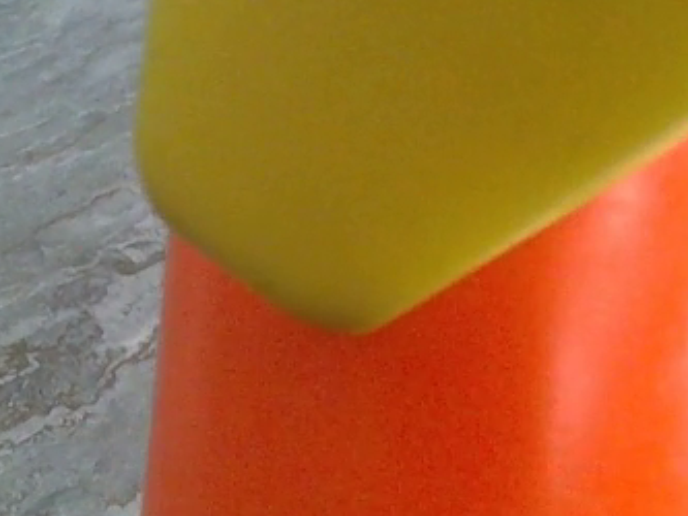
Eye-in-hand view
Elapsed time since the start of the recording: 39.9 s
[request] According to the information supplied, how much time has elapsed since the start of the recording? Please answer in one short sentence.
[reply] The elapsed time since the start of the recording is 39.9 s.
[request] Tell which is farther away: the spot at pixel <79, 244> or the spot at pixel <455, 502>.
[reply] The spot at pixel <79, 244>.
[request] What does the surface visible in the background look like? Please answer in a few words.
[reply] Grey, veined, stone-like surface
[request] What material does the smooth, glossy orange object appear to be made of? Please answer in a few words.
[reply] Apparently smooth plastic
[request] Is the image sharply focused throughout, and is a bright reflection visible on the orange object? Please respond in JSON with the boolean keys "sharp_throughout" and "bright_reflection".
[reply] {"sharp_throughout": false, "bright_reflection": true}
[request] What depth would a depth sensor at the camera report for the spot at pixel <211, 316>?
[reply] 5.6 cm.
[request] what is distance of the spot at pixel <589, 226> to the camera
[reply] 4.8 cm.
